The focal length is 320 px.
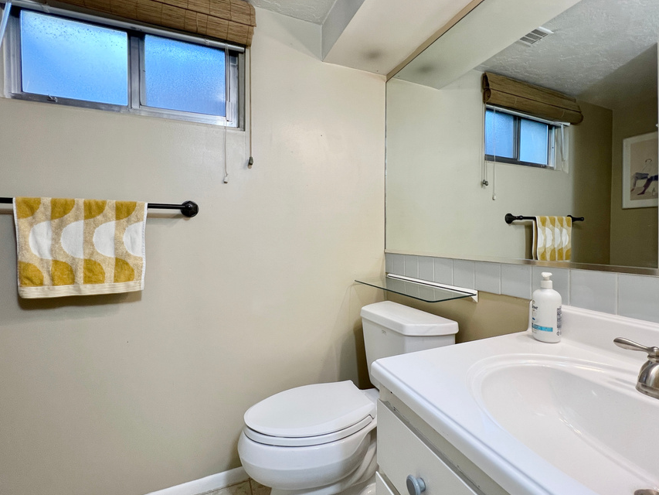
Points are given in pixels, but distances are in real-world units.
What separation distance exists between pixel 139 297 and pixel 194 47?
1075 millimetres

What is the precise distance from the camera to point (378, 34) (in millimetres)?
1293

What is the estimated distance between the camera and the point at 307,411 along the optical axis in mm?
1172

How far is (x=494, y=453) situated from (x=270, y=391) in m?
1.25

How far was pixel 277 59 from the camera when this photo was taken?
1.45 meters

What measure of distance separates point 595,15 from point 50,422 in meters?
2.16

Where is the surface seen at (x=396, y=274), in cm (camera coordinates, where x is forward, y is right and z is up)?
(162, 35, -13)

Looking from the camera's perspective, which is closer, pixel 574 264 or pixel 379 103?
pixel 574 264

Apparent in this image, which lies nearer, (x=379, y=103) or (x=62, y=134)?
(x=62, y=134)

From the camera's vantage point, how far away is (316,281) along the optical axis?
1.56m

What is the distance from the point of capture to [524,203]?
1.00m

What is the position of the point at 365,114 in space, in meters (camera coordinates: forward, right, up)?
(1.61, 0.19, 0.67)

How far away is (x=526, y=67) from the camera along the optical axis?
1.01 meters

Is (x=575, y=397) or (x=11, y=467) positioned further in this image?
(x=11, y=467)

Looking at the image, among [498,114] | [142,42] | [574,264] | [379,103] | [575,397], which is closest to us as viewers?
[575,397]

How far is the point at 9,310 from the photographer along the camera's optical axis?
1195 millimetres

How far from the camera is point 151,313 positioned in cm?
134

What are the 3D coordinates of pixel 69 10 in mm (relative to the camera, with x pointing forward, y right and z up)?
(1227, -948, 872)

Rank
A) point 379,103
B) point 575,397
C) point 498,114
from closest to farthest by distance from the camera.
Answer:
1. point 575,397
2. point 498,114
3. point 379,103

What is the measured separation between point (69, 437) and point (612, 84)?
207cm

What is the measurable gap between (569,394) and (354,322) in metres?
1.06

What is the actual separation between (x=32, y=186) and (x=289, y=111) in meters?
0.98

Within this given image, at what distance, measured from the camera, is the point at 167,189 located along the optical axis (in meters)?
1.33
